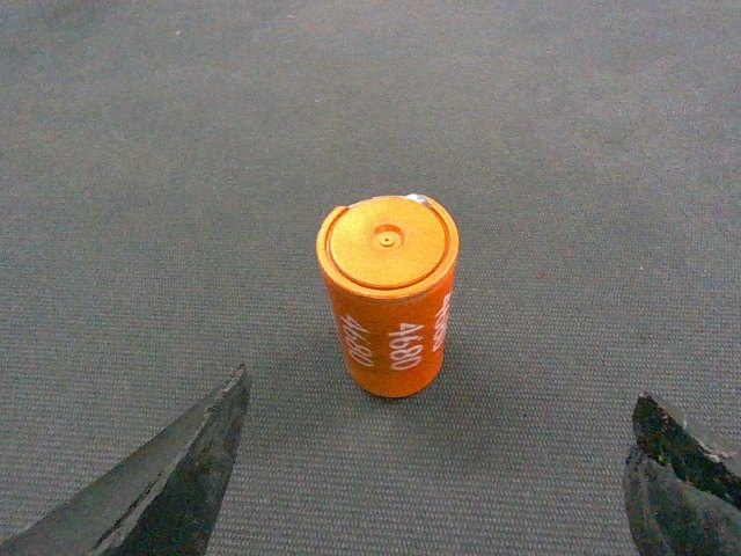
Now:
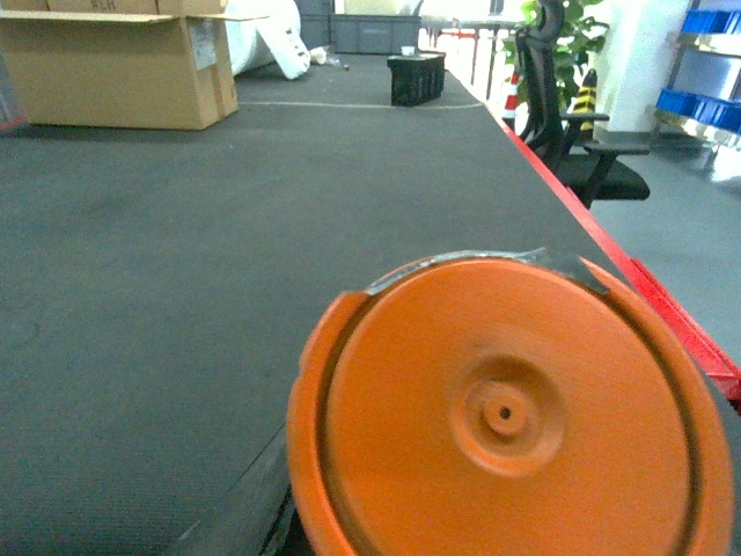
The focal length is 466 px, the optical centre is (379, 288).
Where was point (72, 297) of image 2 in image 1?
[37, 163]
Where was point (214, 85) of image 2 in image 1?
out of view
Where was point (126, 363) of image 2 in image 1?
[134, 302]
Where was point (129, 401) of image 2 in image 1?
[145, 390]
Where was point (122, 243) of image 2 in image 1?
[109, 63]
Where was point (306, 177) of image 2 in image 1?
out of view
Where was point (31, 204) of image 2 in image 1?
out of view
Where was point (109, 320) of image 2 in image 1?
[98, 210]
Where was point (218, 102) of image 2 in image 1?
out of view
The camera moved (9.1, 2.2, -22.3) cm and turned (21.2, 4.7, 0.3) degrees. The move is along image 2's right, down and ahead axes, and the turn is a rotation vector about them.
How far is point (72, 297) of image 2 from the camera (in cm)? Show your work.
Same point in image 1: (37, 163)
Lens distortion: small
Corrected for the turn = (37, 163) rotated by (-21.2, -4.7, -0.3) degrees = (-14, 338)
Disparity in x = -14 − 72 = -86 px
Pixels from centre = -14 − 379 = -393 px
Depth = (focal length × move right − pixels from centre × move ahead) ÷ disparity = (466 × 9.1 − (-393) × (-22.3)) ÷ (-86) = (4240.6 − 8763.9) ÷ (-86) = -4523.3 ÷ (-86) = 52.6 cm
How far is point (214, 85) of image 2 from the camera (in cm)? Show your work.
Same point in image 1: out of view, so can't triangulate
Depth by eye ≈ 116.5 cm
